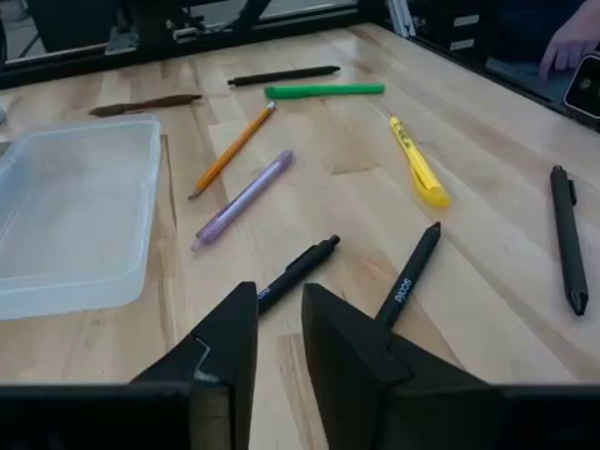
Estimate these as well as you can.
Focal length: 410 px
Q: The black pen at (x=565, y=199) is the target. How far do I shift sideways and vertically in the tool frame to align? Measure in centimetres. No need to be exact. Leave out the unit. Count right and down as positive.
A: [22, 2]
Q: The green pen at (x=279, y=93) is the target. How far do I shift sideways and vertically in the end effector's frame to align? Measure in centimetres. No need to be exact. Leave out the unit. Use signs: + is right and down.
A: [3, -4]
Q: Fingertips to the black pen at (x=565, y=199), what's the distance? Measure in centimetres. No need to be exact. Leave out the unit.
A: 28
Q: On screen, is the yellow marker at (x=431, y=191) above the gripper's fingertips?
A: yes
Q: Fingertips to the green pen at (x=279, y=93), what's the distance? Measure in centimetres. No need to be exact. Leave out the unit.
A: 43
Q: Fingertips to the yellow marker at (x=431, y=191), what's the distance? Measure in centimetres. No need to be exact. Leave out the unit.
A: 24
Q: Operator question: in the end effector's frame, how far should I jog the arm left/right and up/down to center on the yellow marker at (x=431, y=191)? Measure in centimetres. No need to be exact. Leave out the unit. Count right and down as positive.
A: [13, 2]
